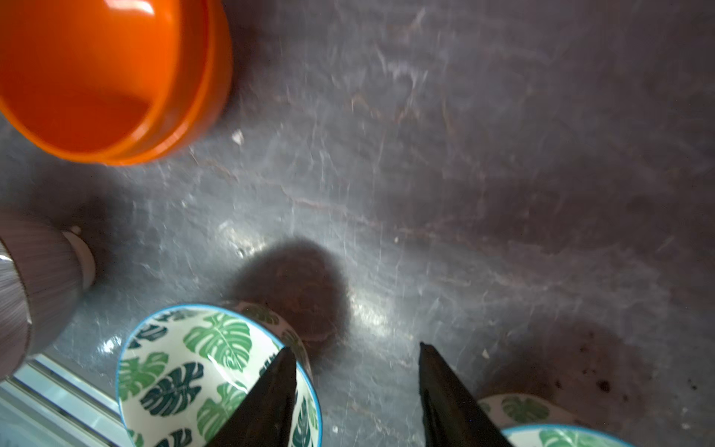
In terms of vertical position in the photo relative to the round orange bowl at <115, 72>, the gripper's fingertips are further down.
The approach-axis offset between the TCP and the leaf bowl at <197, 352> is 5.4 cm.
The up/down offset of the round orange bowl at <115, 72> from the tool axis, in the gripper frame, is 9.5 cm up.
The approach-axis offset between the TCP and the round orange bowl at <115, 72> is 10.7 cm.
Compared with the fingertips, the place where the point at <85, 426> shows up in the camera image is lower.
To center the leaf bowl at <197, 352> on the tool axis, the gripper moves 10.9 cm to the left and 6.8 cm down.
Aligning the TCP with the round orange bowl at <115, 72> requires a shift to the left.
